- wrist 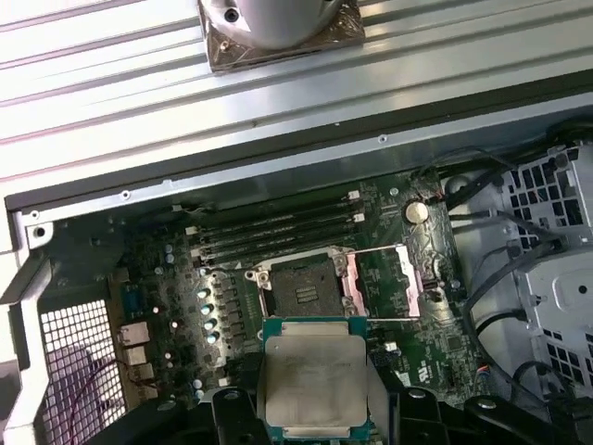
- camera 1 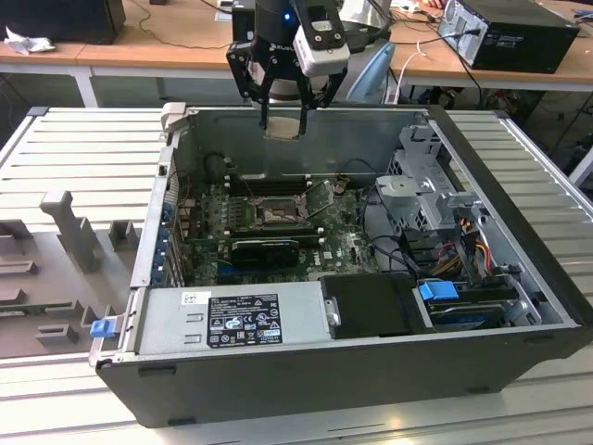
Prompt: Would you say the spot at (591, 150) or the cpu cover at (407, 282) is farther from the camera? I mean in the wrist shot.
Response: cpu cover at (407, 282)

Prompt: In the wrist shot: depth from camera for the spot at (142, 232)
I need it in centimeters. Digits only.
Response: 34.0

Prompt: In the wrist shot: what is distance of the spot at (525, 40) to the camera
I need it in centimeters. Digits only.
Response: 36.3

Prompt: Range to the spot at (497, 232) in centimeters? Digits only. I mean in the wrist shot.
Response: 34.9

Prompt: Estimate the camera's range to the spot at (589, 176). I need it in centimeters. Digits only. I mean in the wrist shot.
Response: 25.7

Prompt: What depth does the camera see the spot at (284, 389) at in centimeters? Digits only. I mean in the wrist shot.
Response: 15.4

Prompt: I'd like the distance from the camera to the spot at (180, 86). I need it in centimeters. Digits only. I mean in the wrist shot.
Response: 37.2

